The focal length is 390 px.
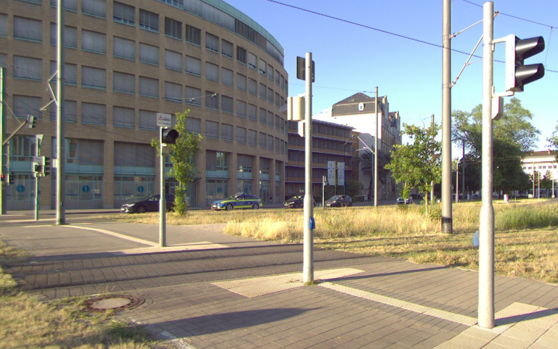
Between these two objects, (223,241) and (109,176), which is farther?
(109,176)

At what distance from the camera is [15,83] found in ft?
121

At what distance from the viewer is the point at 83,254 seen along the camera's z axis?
27.8 ft

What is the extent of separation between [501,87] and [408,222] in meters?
12.0

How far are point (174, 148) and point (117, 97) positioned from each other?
964 inches

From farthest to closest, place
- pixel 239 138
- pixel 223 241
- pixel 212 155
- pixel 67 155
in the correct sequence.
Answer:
pixel 239 138, pixel 212 155, pixel 67 155, pixel 223 241

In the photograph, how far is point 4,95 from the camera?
3655 centimetres

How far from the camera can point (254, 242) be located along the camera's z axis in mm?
10628

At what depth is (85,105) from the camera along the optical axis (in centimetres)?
3974

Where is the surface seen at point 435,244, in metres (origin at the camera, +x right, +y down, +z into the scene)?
(4.31, 1.84, 10.44)

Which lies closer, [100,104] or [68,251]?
[68,251]

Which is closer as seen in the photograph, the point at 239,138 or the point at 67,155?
the point at 67,155

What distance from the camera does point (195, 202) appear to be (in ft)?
157

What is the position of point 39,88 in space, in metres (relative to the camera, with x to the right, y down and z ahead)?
(-22.59, -7.78, 37.67)

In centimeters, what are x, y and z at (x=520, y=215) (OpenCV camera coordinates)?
(1076, 173, 1688)

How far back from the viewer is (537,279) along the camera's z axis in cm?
643

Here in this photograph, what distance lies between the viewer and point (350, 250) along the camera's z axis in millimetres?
9434

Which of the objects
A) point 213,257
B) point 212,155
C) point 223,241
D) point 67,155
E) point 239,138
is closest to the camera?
point 213,257

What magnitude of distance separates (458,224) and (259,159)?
4499cm

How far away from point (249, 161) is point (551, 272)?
50.7m

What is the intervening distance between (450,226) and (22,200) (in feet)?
125

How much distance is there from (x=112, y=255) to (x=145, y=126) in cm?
3694

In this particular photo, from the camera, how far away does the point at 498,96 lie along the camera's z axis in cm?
428
